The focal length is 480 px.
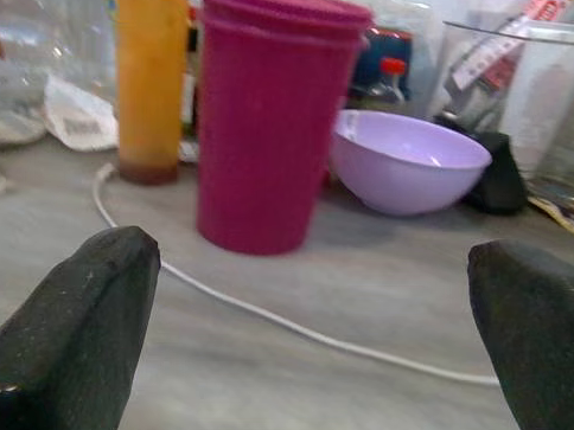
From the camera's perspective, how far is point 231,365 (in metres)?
0.234

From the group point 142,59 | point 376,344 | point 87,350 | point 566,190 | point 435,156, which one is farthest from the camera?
point 566,190

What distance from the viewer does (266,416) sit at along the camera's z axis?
211 millimetres

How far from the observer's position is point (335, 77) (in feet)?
0.937

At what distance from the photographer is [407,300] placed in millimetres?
310

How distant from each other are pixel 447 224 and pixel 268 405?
0.875 ft

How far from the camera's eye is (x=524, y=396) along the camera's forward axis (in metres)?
0.080

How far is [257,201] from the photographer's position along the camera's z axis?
1.029ft

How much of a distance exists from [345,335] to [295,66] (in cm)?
15.3

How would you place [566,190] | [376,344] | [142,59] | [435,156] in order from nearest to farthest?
[376,344] < [142,59] < [435,156] < [566,190]

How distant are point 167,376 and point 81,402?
0.550 feet

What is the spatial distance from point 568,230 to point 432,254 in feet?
0.571

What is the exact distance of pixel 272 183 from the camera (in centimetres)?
30.7

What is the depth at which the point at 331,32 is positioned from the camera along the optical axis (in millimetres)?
266

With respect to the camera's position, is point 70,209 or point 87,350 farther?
point 70,209

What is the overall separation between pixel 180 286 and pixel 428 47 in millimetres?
379

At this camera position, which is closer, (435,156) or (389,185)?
(389,185)

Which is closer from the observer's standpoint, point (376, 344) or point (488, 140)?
point (376, 344)

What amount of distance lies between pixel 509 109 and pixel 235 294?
1.144ft

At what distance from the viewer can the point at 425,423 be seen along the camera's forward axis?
22.3 centimetres

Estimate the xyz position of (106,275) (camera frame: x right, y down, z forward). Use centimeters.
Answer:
(-2.7, 0.9, 7.2)

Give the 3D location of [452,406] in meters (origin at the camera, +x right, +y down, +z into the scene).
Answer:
(0.080, 0.093, 0.235)

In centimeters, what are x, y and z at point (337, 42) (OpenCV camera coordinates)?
(2.8, -9.7, 27.1)
